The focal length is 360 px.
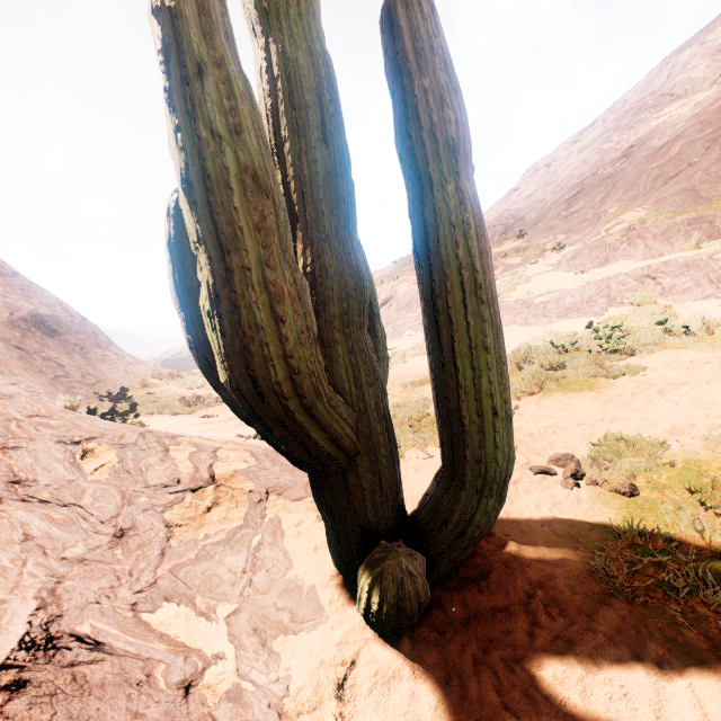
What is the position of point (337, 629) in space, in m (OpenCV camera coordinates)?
(-0.11, 1.25, 1.67)

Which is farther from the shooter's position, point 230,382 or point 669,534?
point 669,534

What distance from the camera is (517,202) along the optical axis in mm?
31375

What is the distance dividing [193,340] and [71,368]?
13.6 metres

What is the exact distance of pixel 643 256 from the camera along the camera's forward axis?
12898 millimetres

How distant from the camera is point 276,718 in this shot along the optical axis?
1.30 m

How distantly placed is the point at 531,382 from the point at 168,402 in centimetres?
1082

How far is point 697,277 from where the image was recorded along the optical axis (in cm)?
991

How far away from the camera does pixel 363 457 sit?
1.80 metres

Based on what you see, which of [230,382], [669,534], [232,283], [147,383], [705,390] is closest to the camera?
[232,283]

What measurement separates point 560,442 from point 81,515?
3975 millimetres

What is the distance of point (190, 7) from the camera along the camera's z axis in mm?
1205

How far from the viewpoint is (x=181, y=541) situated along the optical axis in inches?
82.6

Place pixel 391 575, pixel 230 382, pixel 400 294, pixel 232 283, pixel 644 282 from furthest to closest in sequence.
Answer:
pixel 400 294 → pixel 644 282 → pixel 391 575 → pixel 230 382 → pixel 232 283

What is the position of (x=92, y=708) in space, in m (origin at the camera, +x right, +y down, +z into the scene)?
(-0.80, 1.04, 1.08)

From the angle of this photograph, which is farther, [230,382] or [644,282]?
[644,282]

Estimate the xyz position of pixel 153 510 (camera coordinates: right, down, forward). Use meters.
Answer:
(-1.26, 0.92, 2.20)

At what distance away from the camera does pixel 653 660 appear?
4.45 ft

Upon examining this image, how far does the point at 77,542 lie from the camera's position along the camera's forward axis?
177 centimetres

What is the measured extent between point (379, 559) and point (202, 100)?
190 cm

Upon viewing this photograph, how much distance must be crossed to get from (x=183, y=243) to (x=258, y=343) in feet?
3.77

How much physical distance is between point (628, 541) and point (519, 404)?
332 centimetres

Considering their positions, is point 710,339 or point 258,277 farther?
point 710,339
